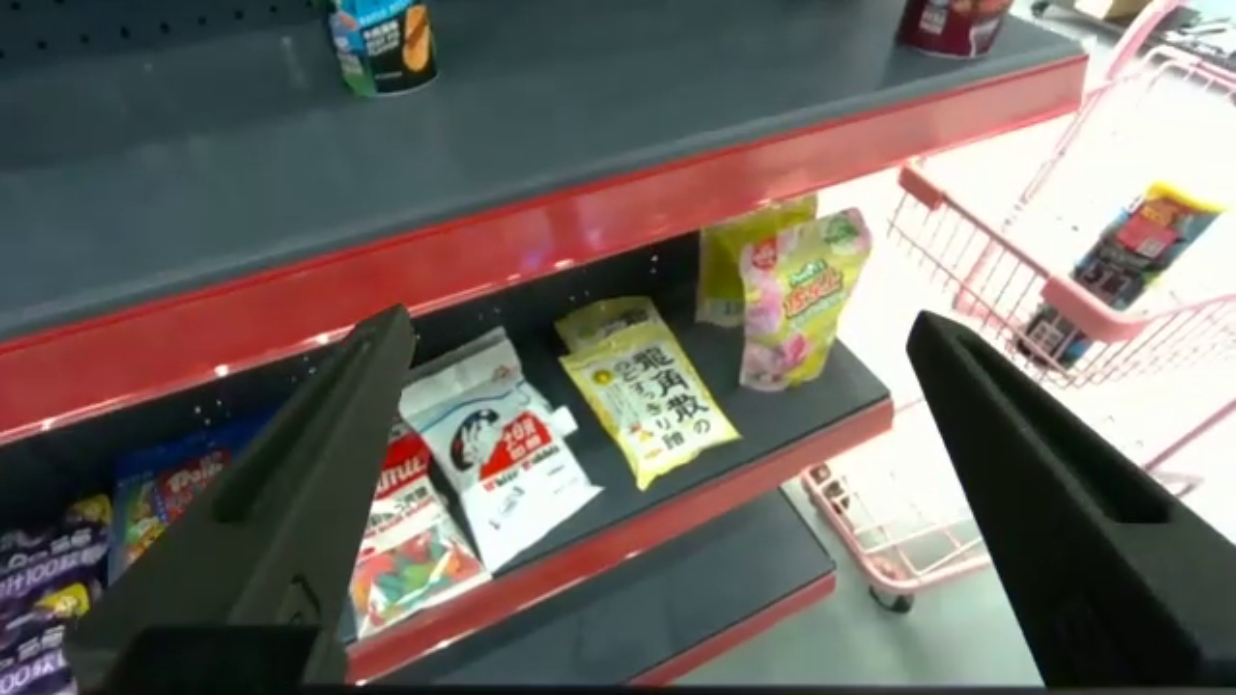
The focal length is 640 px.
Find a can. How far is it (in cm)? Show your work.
Position in the image: (375, 66)
Opposite edges: (335, 48), (433, 48)
Span in pixels = 433 − 335 = 98 px
Physical span ≈ 5.8 cm
Distance from the camera = focal length × physical span / span in pixels = 640 × 5.8 / 98 = 37.9 cm
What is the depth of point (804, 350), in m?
0.736
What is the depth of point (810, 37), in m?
0.460
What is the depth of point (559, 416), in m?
0.704
